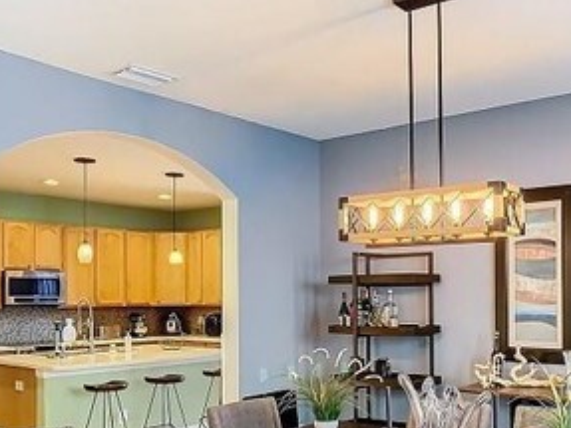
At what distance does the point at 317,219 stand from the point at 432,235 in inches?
113

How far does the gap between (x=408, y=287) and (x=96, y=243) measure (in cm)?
485

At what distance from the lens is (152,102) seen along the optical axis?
15.5 ft

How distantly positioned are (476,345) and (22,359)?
4.19 metres

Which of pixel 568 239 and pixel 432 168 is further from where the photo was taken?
pixel 432 168

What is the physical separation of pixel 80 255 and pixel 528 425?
19.3ft

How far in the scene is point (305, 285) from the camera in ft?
18.7

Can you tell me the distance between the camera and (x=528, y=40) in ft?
11.9

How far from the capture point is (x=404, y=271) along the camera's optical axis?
5315 mm

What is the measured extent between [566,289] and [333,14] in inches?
94.3

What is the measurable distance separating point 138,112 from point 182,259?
4420 millimetres

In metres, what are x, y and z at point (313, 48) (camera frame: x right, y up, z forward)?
(0.17, 0.87, 3.84)

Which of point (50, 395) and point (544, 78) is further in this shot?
point (50, 395)

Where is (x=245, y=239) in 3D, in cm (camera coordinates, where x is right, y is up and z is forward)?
(-29, -21, 528)

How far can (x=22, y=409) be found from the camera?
604 cm

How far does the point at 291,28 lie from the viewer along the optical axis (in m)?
3.56

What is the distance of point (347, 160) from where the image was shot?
18.9 feet

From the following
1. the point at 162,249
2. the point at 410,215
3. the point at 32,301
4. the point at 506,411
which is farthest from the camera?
the point at 162,249

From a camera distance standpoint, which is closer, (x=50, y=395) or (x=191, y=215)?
(x=50, y=395)

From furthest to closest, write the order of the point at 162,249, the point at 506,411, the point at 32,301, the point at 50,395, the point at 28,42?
the point at 162,249 → the point at 32,301 → the point at 50,395 → the point at 506,411 → the point at 28,42

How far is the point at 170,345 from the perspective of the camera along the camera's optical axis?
826 cm

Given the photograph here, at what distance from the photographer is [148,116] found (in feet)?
15.4

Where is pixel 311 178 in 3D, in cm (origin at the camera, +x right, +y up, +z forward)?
(24, 29, 588)
